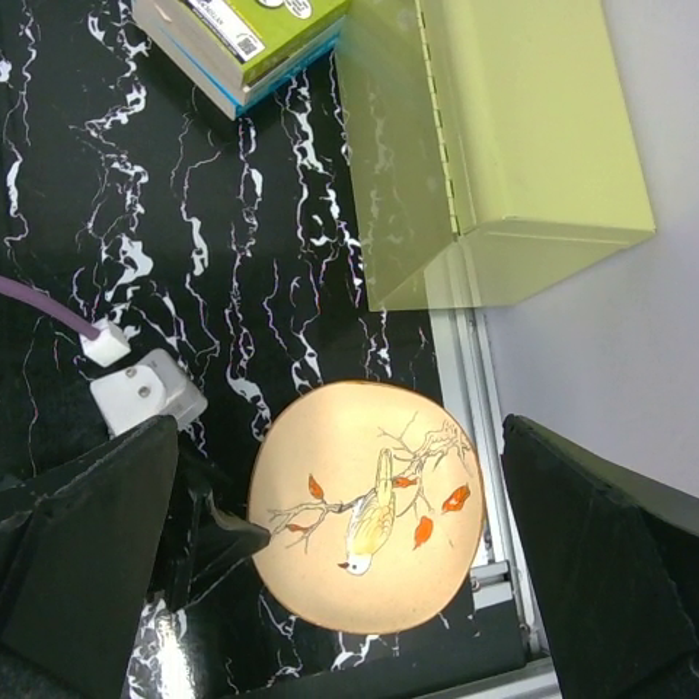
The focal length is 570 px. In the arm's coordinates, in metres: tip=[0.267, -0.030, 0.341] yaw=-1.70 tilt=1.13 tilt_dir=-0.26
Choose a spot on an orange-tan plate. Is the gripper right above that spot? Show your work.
Orange-tan plate: at (369, 488)
Spot straight below the gripper: (235, 477)
Gap right in the picture ~ 0.110 m
Gap up in the picture ~ -0.009 m
Picture right, in the arm's axes = (cos(yaw), sin(yaw)) = (cos(-1.70), sin(-1.70)) = (-0.129, -0.992)
Picture up, in the arm's axes = (-sin(yaw), cos(yaw)) = (0.992, -0.129)
Move = gap right * picture right + gap up * picture up = 0.110 * (-0.129, -0.992) + (-0.009) * (0.992, -0.129) = (-0.023, -0.108) m
Goal = tip + move = (0.267, -0.030) + (-0.023, -0.108) = (0.244, -0.138) m
Length of the move = sqrt((-0.023)**2 + (-0.108)**2) = 0.110 m
Lined up (within 0.02 m)? 0.110 >= 0.02, so no
